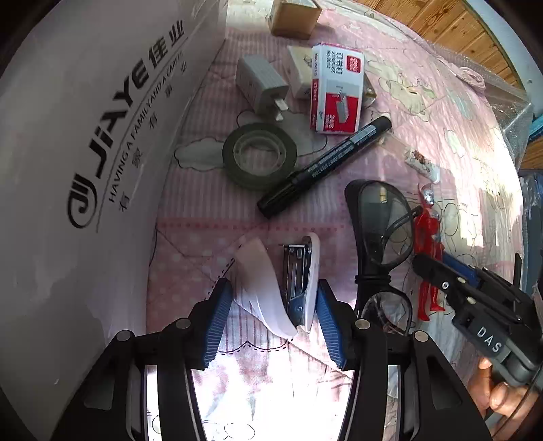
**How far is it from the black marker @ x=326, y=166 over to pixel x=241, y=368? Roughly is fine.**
15 cm

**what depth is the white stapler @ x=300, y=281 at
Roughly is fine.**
12 cm

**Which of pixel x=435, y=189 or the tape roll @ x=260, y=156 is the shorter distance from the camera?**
the tape roll @ x=260, y=156

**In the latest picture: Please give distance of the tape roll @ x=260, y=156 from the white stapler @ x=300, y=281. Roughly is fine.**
8 cm

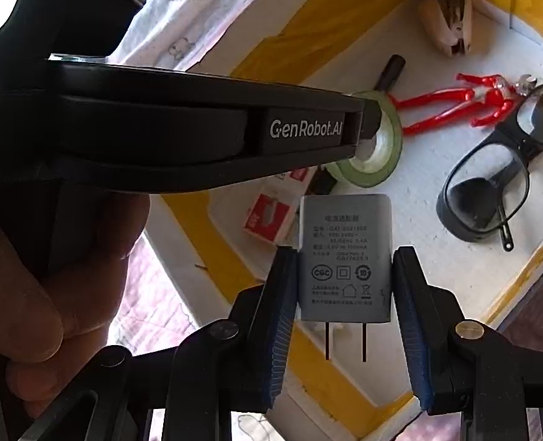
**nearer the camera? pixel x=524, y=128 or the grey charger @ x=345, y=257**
the grey charger @ x=345, y=257

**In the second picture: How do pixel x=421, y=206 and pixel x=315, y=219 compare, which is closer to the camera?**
pixel x=315, y=219

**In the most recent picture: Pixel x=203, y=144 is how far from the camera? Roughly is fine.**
6 cm

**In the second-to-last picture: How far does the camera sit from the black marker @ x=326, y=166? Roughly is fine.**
13 cm

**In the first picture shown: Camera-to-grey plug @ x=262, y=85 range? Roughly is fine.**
12 cm

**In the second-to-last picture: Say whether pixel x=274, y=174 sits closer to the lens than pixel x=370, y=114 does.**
yep

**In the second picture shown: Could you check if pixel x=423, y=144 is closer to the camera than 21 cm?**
nope

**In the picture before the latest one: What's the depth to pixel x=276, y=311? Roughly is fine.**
11 cm

